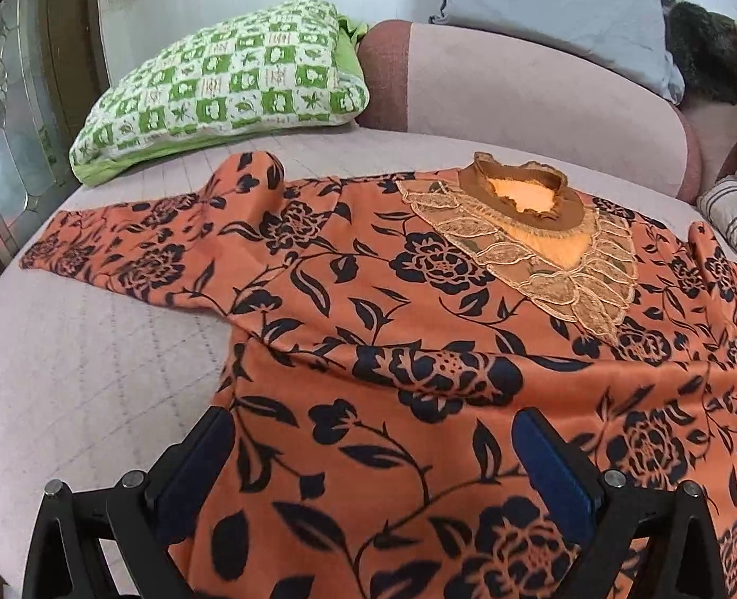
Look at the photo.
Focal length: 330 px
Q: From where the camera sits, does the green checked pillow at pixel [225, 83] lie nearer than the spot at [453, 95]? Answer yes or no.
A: yes
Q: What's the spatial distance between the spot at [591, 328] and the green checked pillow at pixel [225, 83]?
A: Somewhere around 511 millimeters.
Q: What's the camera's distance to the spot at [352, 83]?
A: I'd say 424 millimeters.
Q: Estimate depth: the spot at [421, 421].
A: Depth: 149 millimeters.
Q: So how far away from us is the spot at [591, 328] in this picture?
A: It's roughly 192 millimeters from the lens.
